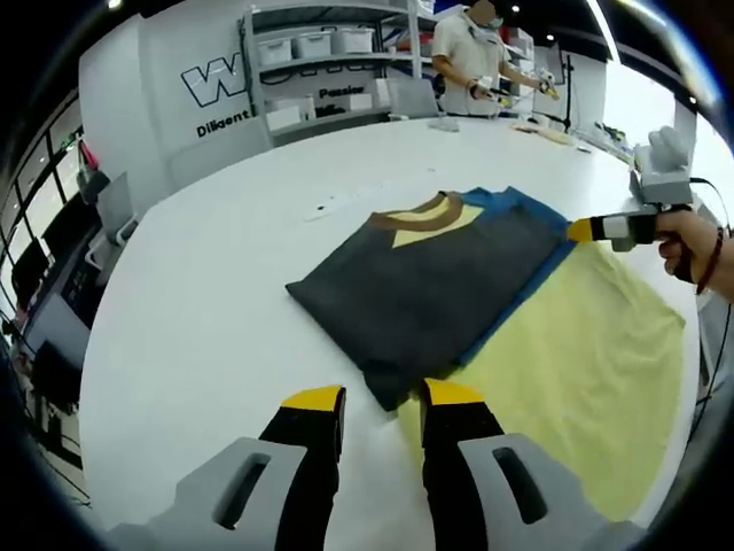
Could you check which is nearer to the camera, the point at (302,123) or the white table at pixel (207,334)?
the white table at pixel (207,334)
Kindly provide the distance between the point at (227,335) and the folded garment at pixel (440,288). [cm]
19.8 centimetres
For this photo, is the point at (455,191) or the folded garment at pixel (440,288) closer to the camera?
the folded garment at pixel (440,288)
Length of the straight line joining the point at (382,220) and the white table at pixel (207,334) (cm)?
23.1 centimetres
